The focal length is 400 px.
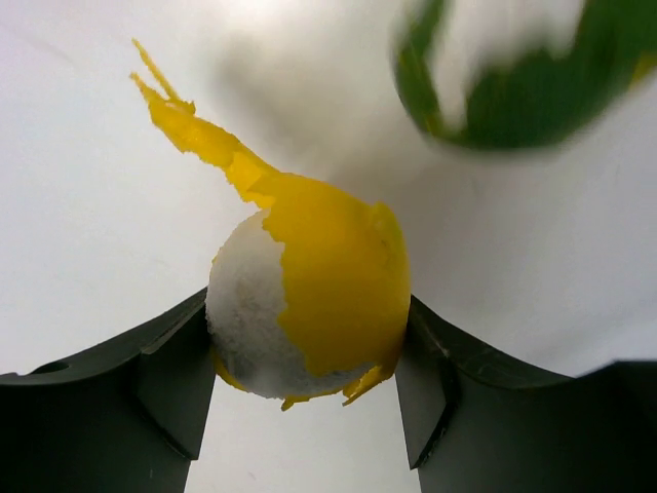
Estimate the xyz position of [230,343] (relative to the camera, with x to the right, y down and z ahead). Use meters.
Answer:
(-0.024, 0.025, 0.109)

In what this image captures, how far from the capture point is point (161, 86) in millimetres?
170

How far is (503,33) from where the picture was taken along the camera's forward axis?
13.9 centimetres

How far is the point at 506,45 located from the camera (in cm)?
14.1

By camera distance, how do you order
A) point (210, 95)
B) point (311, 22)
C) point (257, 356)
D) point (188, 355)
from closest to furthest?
point (188, 355) → point (257, 356) → point (311, 22) → point (210, 95)

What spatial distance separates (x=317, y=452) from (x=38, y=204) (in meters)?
0.25

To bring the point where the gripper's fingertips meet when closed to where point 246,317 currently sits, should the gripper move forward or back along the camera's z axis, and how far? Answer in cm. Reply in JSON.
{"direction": "back", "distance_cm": 4.4}

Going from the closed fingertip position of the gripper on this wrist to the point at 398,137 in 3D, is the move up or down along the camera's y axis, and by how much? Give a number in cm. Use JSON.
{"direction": "up", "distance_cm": 6.4}

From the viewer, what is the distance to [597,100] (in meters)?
0.10

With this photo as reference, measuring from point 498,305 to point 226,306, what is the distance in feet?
0.49

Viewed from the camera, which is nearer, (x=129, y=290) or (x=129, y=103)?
(x=129, y=103)

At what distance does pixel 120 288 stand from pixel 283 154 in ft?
0.46

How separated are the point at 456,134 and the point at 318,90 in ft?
0.22

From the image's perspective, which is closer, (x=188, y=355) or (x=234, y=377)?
(x=188, y=355)

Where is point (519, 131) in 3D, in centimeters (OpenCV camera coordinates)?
(5.5, -3.3, 11.1)

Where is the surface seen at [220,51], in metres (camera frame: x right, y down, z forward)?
(-0.040, -0.079, 0.160)

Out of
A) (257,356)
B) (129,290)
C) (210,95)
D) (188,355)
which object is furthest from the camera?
(129,290)

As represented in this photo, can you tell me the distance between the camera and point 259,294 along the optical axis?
0.10 m

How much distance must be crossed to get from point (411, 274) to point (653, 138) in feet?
0.36

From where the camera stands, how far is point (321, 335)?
0.10 m

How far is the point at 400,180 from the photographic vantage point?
176mm

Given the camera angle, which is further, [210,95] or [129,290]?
[129,290]

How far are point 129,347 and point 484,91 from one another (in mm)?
107

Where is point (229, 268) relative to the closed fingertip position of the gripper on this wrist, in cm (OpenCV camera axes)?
(-1.9, -1.2, -4.0)

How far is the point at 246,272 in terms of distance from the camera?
106 mm

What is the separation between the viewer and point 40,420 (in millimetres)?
43

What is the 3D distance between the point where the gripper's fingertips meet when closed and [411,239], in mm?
68
